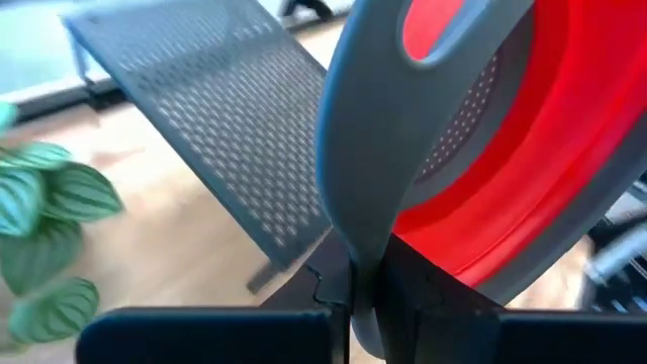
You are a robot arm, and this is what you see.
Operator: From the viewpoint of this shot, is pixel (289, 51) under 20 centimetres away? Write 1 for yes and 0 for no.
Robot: 0
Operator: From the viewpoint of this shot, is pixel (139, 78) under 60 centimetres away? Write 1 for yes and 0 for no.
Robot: 1
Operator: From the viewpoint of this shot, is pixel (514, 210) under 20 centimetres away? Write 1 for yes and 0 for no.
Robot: 1
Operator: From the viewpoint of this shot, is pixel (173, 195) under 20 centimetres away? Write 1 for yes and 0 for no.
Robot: 0
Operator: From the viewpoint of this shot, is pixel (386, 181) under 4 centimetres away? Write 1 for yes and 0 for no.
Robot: 0
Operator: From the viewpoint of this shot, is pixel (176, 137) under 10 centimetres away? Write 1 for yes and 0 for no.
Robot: 0
